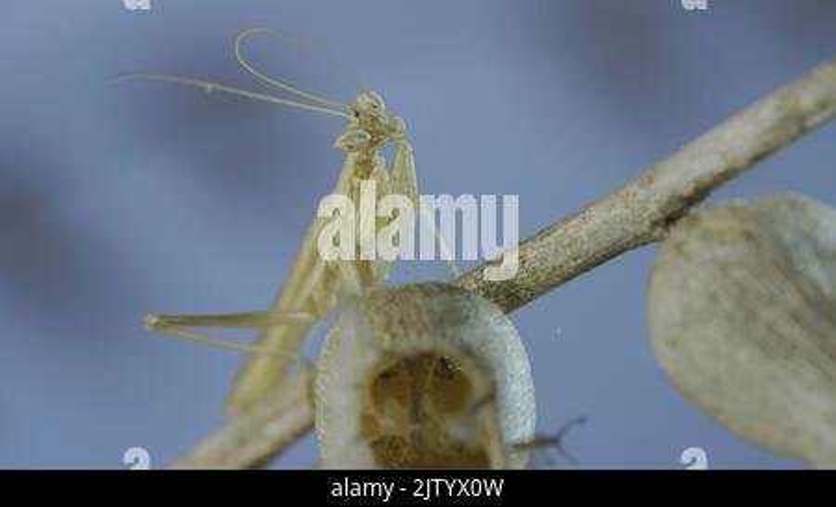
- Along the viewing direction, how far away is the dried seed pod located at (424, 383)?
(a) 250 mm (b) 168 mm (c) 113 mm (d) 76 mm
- c
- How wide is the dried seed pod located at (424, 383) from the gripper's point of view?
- 14 mm
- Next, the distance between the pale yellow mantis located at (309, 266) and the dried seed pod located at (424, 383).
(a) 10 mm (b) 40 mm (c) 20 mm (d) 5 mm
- b
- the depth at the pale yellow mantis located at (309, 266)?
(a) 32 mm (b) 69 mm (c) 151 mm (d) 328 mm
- c
